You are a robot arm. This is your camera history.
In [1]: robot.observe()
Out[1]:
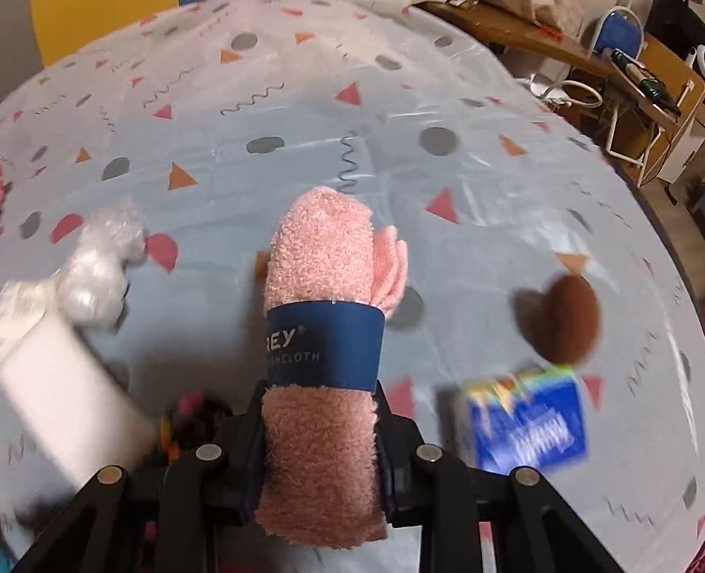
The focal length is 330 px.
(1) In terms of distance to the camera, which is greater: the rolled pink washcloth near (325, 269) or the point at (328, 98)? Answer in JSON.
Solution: {"result": "point at (328, 98)"}
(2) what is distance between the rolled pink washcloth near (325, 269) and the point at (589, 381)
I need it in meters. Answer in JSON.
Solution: {"result_m": 0.199}
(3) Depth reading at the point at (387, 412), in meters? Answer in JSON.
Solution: {"result_m": 0.093}
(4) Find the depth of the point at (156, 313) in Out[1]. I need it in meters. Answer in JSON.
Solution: {"result_m": 0.178}
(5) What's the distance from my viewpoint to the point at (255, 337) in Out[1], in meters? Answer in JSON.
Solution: {"result_m": 0.177}
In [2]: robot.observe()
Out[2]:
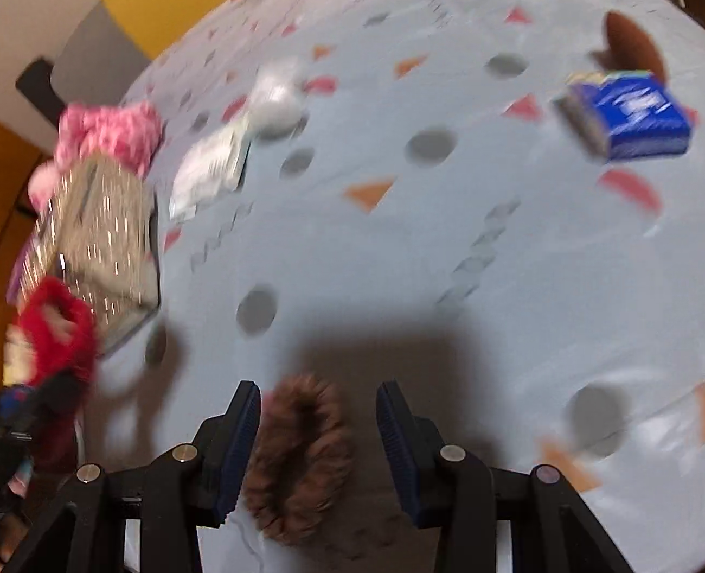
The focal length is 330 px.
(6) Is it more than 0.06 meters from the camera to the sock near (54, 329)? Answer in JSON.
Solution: {"result": true}
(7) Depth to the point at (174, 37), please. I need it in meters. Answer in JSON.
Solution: {"result_m": 0.615}
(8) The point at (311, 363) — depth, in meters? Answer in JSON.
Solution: {"result_m": 0.163}
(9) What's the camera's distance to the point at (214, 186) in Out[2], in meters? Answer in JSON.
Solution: {"result_m": 0.241}
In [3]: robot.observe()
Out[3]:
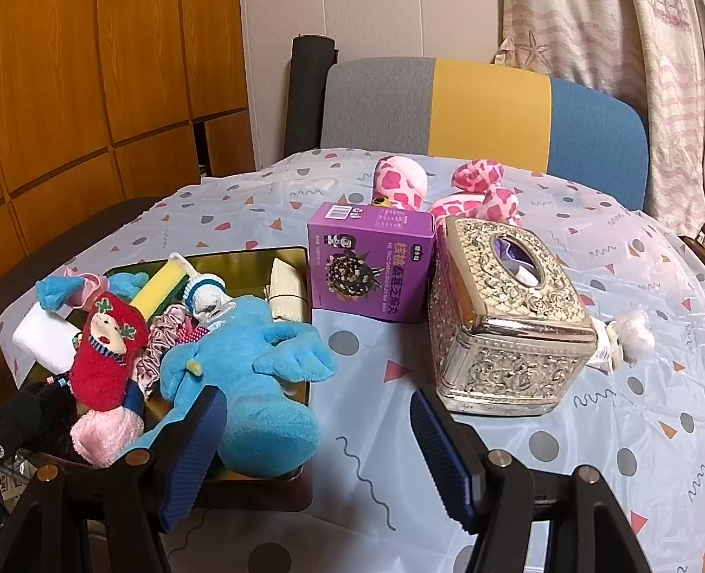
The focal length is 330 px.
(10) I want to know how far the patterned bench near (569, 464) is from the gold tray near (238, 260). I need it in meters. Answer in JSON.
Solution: {"result_m": 0.405}
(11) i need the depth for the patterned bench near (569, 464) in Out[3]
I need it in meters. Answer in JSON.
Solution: {"result_m": 0.205}
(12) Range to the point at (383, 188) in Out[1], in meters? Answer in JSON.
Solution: {"result_m": 0.234}
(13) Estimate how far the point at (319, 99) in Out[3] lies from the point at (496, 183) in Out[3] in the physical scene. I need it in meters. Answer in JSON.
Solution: {"result_m": 0.967}
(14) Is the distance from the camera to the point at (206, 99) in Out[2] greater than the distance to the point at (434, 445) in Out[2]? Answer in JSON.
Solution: {"result": true}
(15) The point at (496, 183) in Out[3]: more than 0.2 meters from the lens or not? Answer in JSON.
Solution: {"result": true}
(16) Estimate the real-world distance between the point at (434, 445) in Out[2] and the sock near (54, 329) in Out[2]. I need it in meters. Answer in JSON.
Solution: {"result_m": 0.148}
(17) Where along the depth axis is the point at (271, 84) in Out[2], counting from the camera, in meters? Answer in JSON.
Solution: {"result_m": 0.216}
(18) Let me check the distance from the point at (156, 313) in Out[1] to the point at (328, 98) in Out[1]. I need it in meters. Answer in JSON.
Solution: {"result_m": 0.228}
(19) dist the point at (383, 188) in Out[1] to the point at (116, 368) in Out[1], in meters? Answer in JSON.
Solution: {"result_m": 0.216}
